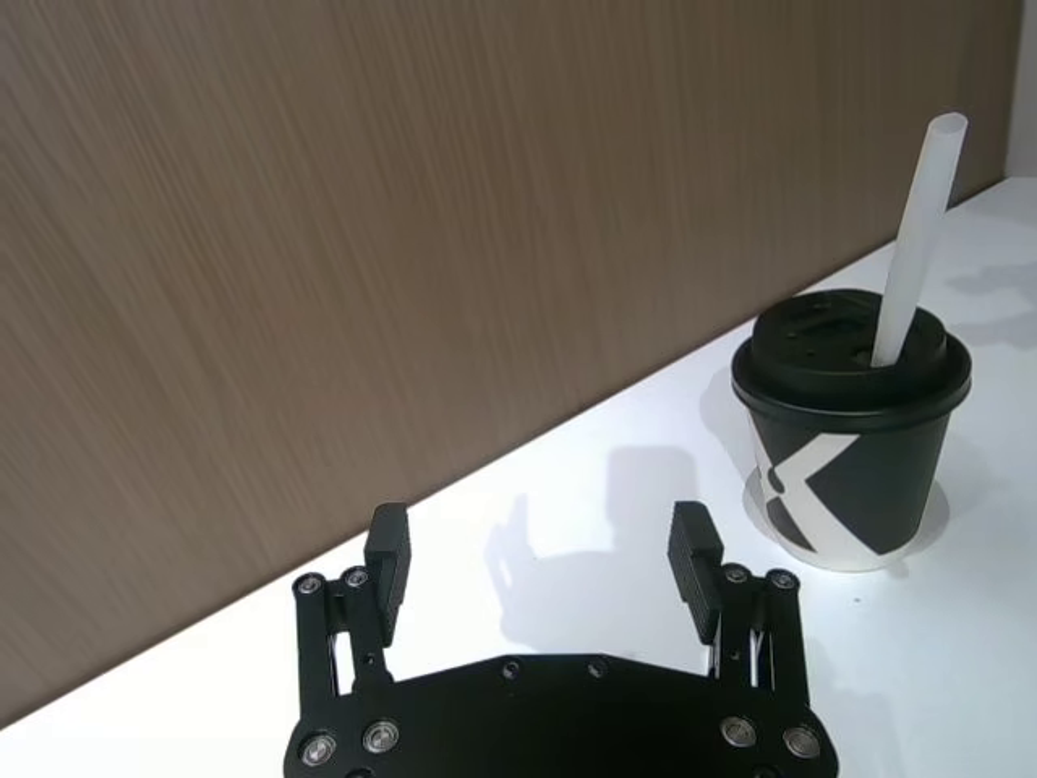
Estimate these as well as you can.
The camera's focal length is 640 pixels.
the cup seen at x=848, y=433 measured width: 8.1 centimeters
